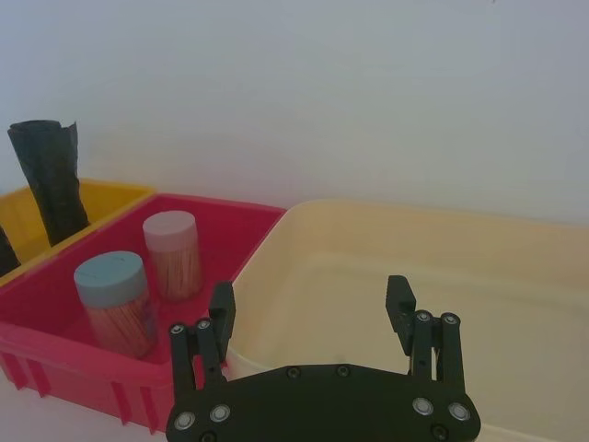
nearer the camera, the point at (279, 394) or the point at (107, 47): the point at (279, 394)
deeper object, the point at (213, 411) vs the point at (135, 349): the point at (135, 349)
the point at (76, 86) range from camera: 45 cm
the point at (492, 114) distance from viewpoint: 33 cm
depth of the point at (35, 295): 30 cm
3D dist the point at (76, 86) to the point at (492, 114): 48 cm
